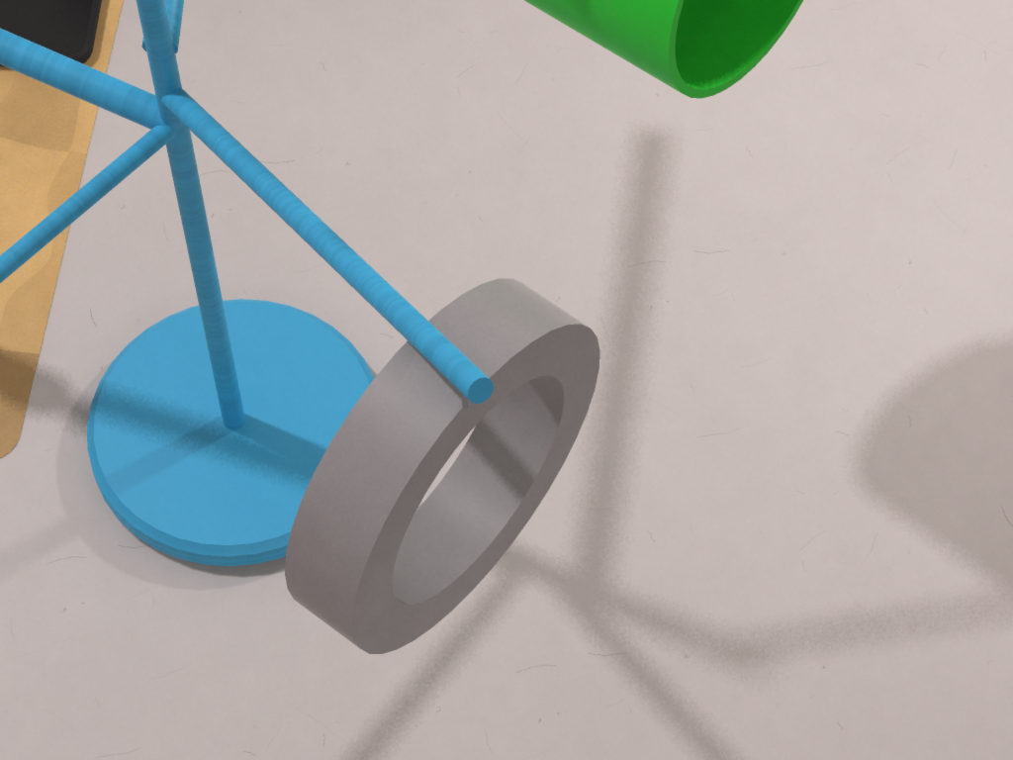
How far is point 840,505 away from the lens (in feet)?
3.239

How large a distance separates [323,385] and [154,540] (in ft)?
0.287

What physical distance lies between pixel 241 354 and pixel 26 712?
158 millimetres

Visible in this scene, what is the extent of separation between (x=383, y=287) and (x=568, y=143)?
1.243 feet

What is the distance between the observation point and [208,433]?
989 mm

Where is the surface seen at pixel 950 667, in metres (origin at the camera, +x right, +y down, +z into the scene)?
(0.160, 0.104, 0.953)

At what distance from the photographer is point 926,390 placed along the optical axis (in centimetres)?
101.2

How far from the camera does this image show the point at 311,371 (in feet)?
3.290

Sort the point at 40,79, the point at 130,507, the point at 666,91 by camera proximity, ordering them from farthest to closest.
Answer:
the point at 666,91
the point at 130,507
the point at 40,79

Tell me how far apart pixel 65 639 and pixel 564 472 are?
0.194m

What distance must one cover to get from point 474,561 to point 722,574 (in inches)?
8.90

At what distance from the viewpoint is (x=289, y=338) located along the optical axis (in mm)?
1010

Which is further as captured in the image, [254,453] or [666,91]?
[666,91]

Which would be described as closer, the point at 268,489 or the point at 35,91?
the point at 268,489

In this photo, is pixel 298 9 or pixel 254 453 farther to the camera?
pixel 298 9

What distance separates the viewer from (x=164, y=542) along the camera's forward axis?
0.969m

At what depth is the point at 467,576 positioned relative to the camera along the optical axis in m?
0.768

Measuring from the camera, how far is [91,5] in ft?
3.609

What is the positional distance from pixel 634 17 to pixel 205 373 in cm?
29.9

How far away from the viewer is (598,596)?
969 millimetres

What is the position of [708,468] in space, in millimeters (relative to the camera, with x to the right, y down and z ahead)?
(76, 33, 996)

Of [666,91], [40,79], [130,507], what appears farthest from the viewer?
[666,91]

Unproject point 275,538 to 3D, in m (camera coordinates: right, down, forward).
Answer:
(-0.084, 0.058, 0.967)
